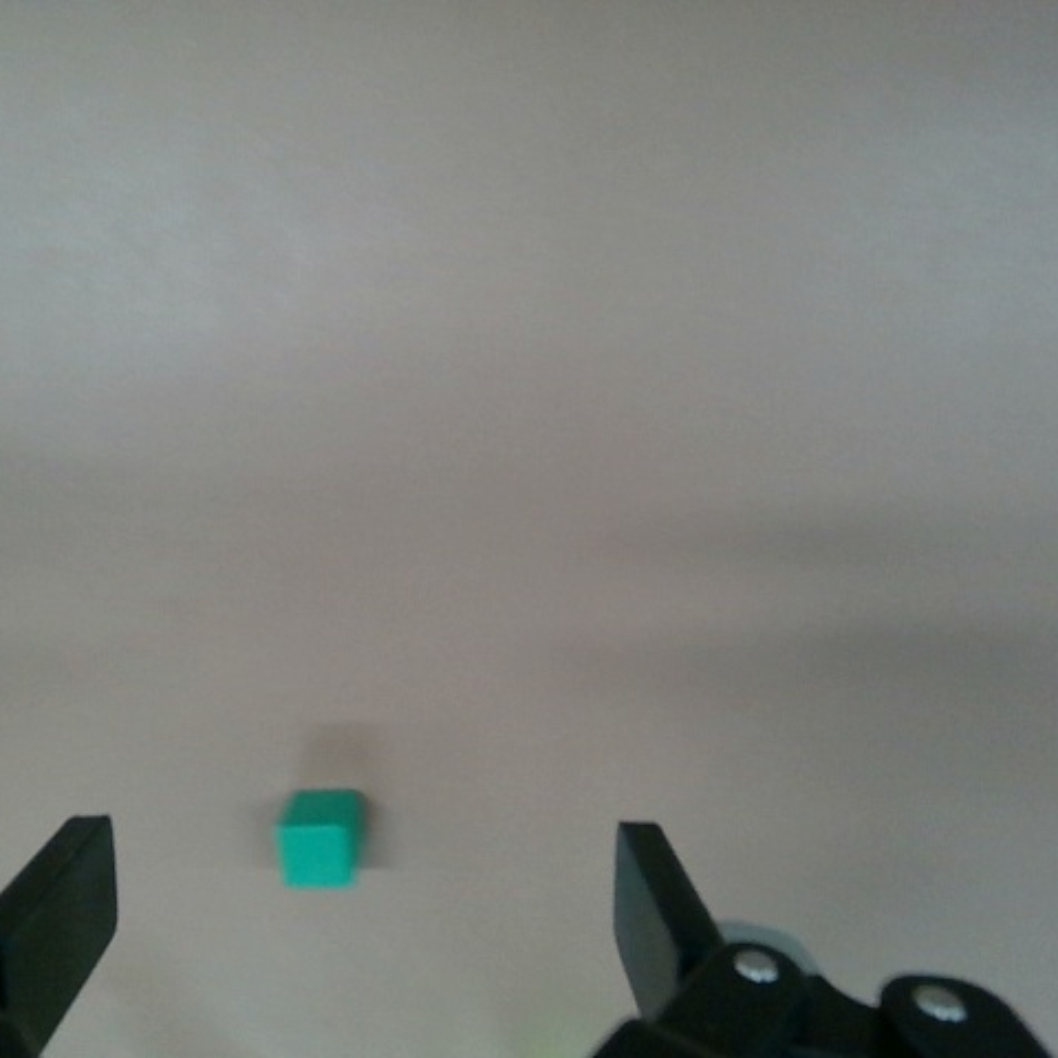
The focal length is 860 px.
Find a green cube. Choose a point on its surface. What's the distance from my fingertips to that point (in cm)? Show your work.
Where the fingertips would meet: pixel (374, 842), depth ≈ 16.4 cm
Green cube: pixel (320, 827), depth ≈ 57.4 cm
Ahead = object depth − fingertip depth = 57.4 − 16.4 = 41.0 cm
Right of the fingertips ≈ -6.4 cm
Down from the fingertips ≈ 13.9 cm
Distance = √(ahead² + right² + down²) = √(41.0² + (-6.4)² + 13.9²) = 43.8 cm
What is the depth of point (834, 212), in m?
0.513
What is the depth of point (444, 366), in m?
0.554
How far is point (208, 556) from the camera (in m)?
0.598
